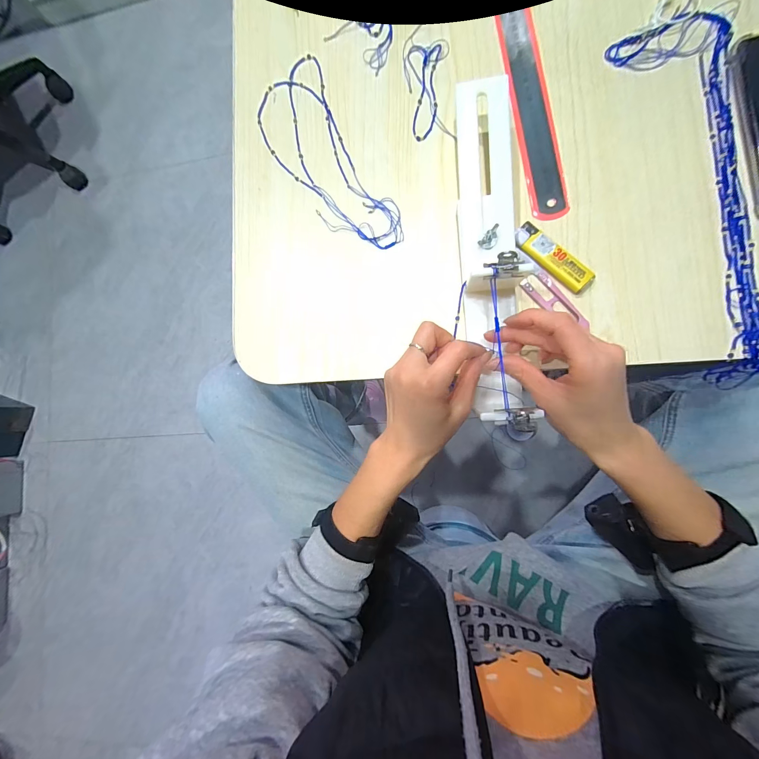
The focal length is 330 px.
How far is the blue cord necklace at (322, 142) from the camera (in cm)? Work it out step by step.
Edges: (292, 64), (392, 248)
True size ≈ 22.7 cm
Size in the image = sqrt((392 - 292)^2 + (248 - 64)^2) = 209 px
Distance from the camera = focal length * true size / size in the image = 330 * 22.7 / 209 = 35.8 cm
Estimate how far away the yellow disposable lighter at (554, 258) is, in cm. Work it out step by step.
Edges: (517, 229), (588, 287)
True size ≈ 8.6 cm
Size in the image = sqrt((588 - 517)^2 + (287 - 229)^2) = 92 px
Distance from the camera = focal length * true size / size in the image = 330 * 8.6 / 92 = 30.8 cm
